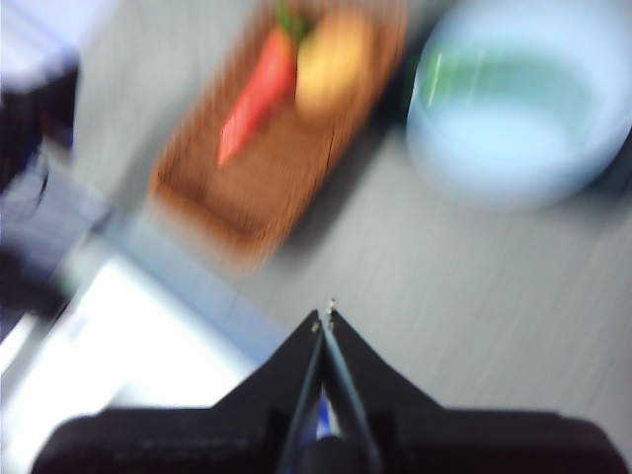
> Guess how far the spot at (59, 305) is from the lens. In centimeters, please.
About 55.6 centimeters.
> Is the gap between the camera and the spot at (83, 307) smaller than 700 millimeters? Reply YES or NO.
YES
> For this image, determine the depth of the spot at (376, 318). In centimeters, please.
Estimated at 42.2 centimeters.
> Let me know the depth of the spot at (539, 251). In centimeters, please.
Somewhere near 39.1 centimeters.
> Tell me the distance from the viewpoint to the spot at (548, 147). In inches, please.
About 16.2 inches.
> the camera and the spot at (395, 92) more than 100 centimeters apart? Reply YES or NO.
NO
